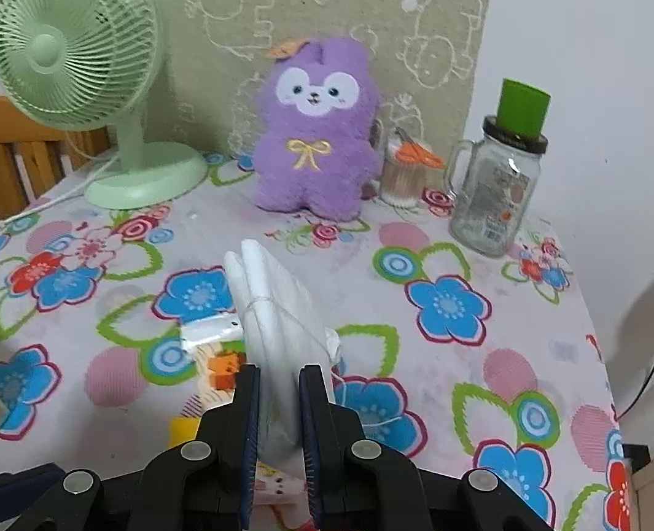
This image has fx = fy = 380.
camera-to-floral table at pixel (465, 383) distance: 26.7 cm
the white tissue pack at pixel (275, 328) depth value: 12.2 cm
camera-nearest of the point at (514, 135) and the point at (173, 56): The point at (514, 135)
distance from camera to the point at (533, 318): 33.1 cm
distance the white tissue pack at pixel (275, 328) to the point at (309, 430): 4.3 cm
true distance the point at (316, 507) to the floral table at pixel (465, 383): 23.2 cm
